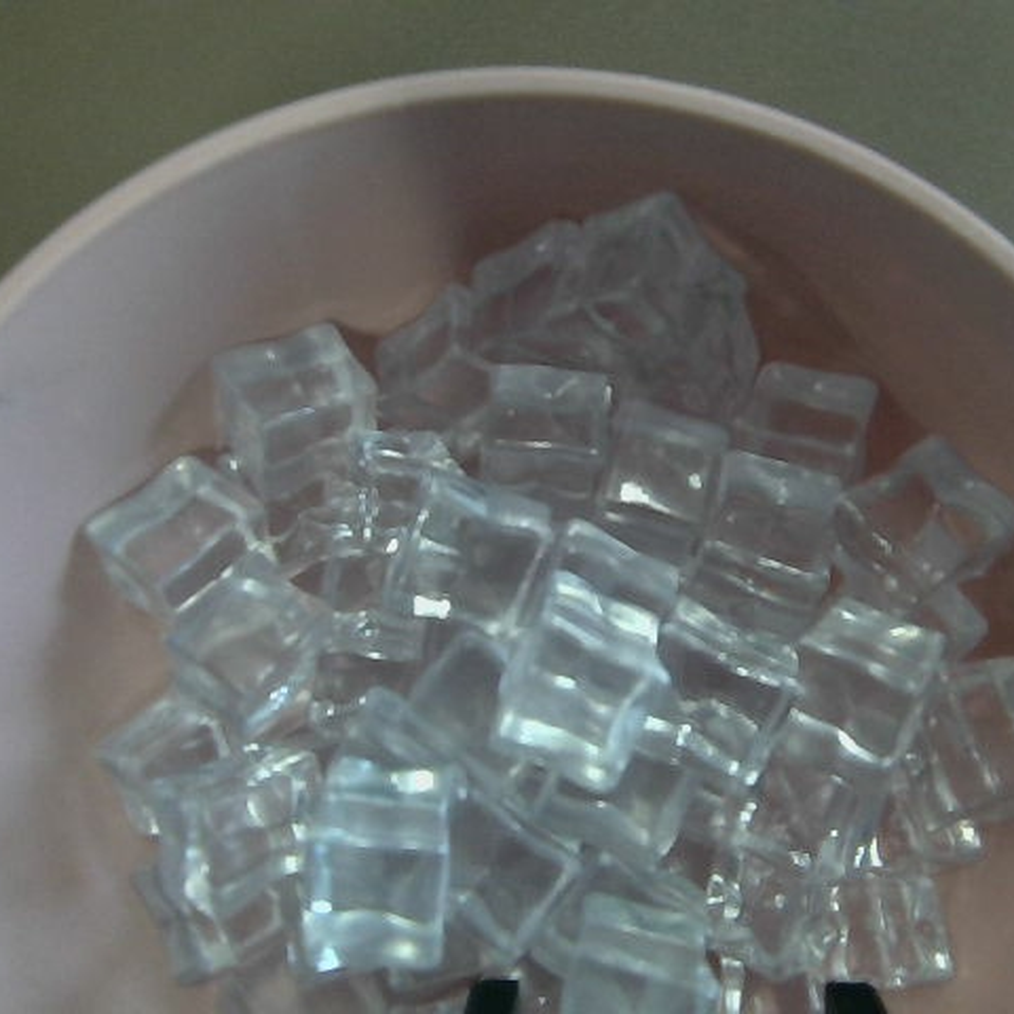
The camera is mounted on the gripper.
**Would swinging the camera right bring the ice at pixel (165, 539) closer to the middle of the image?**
no

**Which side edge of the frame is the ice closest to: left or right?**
left

